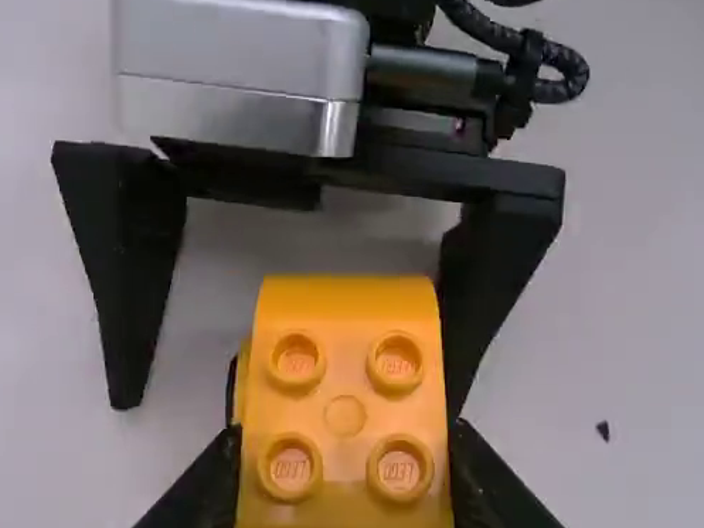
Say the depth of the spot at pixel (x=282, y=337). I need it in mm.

roughly 88 millimeters

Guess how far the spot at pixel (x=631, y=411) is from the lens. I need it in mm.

roughly 193 millimeters

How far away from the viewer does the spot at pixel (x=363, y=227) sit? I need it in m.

roughly 0.223 meters

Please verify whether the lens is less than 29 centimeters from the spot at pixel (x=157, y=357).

yes

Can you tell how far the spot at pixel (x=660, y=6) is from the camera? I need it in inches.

roughly 12.1 inches

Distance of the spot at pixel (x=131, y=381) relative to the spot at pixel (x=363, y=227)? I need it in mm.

roughly 104 millimeters

